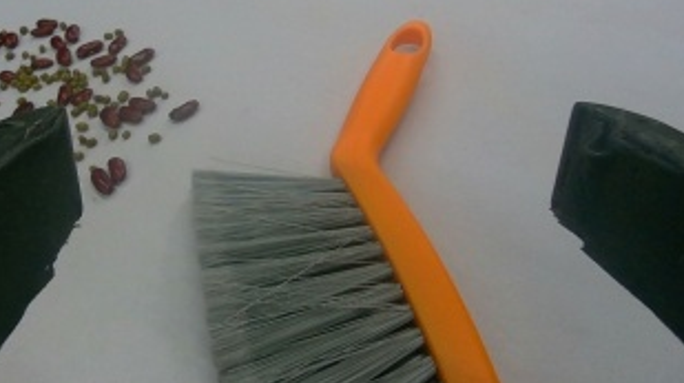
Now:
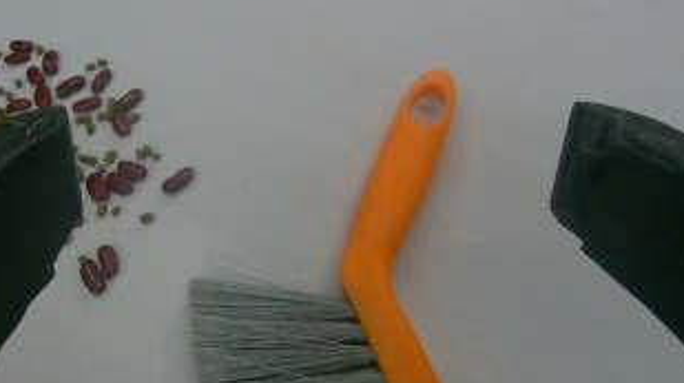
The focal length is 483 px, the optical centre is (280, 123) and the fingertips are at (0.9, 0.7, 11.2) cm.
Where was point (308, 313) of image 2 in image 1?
[303, 190]
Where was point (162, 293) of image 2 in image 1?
[167, 193]
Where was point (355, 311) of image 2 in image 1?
[346, 183]
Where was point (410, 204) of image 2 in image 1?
[394, 109]
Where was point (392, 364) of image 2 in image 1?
[382, 221]
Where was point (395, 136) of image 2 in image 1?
[379, 62]
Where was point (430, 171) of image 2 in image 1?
[411, 88]
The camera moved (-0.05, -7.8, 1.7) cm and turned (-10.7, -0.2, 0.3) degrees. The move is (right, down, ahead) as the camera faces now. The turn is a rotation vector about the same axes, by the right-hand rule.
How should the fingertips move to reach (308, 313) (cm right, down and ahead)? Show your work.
Match in image 1: (303, 190)
Lens distortion: small
Corrected for the turn = (303, 190) rotated by (10.7, 0.2, -0.3) degrees = (305, 99)
Disparity in y = 99 - 313 = -214 px
Pixels from centre = 99 - 123 = -24 px
Depth = (focal length * move down - pixels from centre * move ahead) / disparity = (483 * (-7.8) - (-24) * 1.7) / (-214) = (-3767.4 - (-40.8)) / (-214) = -3726.6 / (-214) = 17.4 cm
Right of the camera = (x - centre x) * depth / focal length = (308 - 280) * 17.4 / 483 = 1.0 cm
Down from the camera = (y - centre y) * depth / focal length = (313 - 123) * 17.4 / 483 = 6.8 cm
Offset = (right, down, depth) - fingertips = (1.0, 6.8, 17.4) - (0.9, 0.7, 11.2) = (0.1, 6.1, 6.2) cm
Between the fingers? no
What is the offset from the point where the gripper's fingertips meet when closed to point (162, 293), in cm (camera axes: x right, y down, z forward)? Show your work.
Match in image 1: (167, 193)
Lens distortion: small
Corrected for the turn = (167, 193) rotated by (10.7, 0.2, -0.3) degrees = (170, 103)
Disparity in y = 103 - 293 = -190 px
Pixels from centre = 103 - 123 = -20 px
Depth = (focal length * move down - pixels from centre * move ahead) / disparity = (483 * (-7.8) - (-20) * 1.7) / (-190) = (-3767.4 - (-34)) / (-190) = -3733.4 / (-190) = 19.6 cm
Right of the camera = (x - centre x) * depth / focal length = (162 - 280) * 19.6 / 483 = -4.8 cm
Down from the camera = (y - centre y) * depth / focal length = (293 - 123) * 19.6 / 483 = 6.9 cm
Offset = (right, down, depth) - fingertips = (-4.8, 6.9, 19.6) - (0.9, 0.7, 11.2) = (-5.7, 6.2, 8.4) cm
Between the fingers? no
